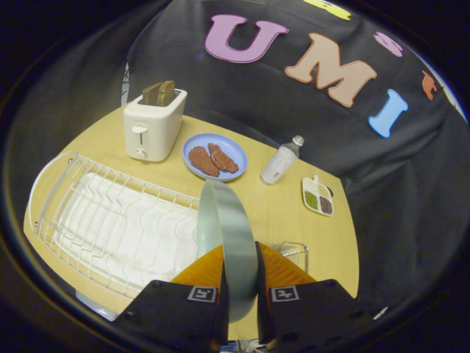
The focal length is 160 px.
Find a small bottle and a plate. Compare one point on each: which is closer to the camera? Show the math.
Small bottle: at (287, 155), depth: about 40.8 cm
Plate: at (199, 140), depth: about 49.6 cm
Depths: 40.8 < 49.6
Closer: small bottle
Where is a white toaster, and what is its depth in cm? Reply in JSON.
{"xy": [152, 121], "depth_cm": 28.3}
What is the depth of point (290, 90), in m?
0.527
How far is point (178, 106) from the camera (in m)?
0.340
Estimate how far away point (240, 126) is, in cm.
71.5
